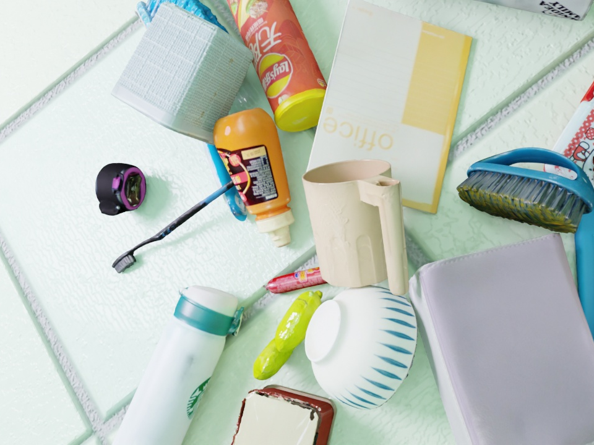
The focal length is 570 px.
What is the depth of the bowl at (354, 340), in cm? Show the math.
Opposite edges: (365, 287), (365, 409)
True size ≈ 11.5 cm
Apparent size = 409 - 287 = 122 px
Distance = focal length · true size / apparent size = 570 · 11.5 / 122 = 53.7 cm
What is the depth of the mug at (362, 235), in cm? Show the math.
Opposite edges: (353, 160), (353, 288)
True size ≈ 12.0 cm
Apparent size = 288 - 160 = 128 px
Distance = focal length · true size / apparent size = 570 · 12.0 / 128 = 53.4 cm
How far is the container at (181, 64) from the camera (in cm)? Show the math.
Opposite edges: (211, 22), (157, 123)
True size ≈ 12.0 cm
Apparent size = √((211 - 157)² + (123 - 22)²) = 115 px
Distance = focal length · true size / apparent size = 570 · 12.0 / 115 = 59.5 cm
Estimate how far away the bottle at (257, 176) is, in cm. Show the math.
Opposite edges: (226, 116), (290, 242)
True size ≈ 15.2 cm
Apparent size = √((290 - 226)² + (242 - 116)²) = 141 px
Distance = focal length · true size / apparent size = 570 · 15.2 / 141 = 61.4 cm
